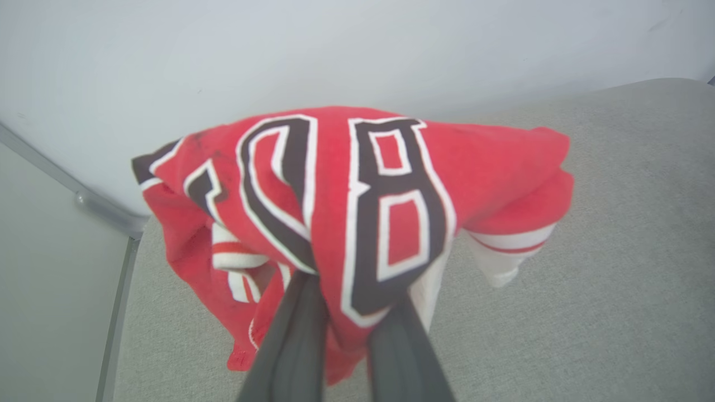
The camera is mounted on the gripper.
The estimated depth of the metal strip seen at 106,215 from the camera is 62.8 cm.
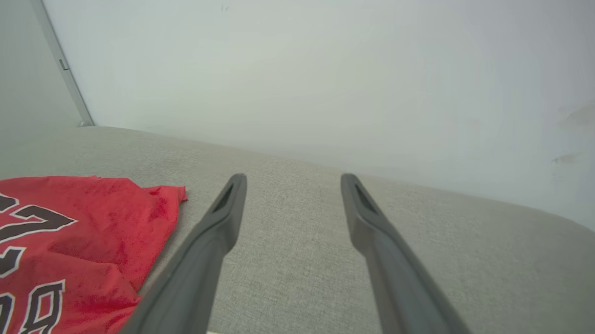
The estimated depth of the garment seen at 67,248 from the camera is 20.2 cm.
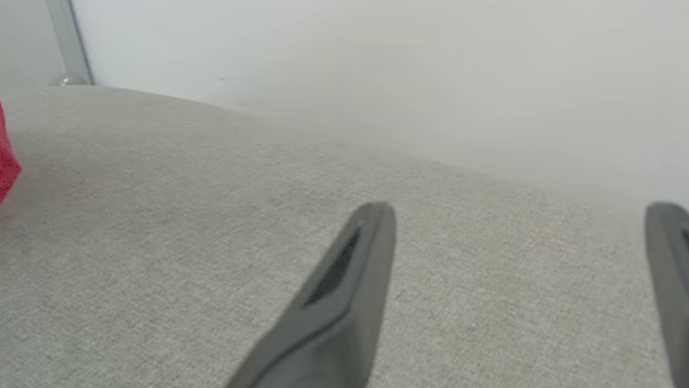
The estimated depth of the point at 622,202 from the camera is 55.9 cm.
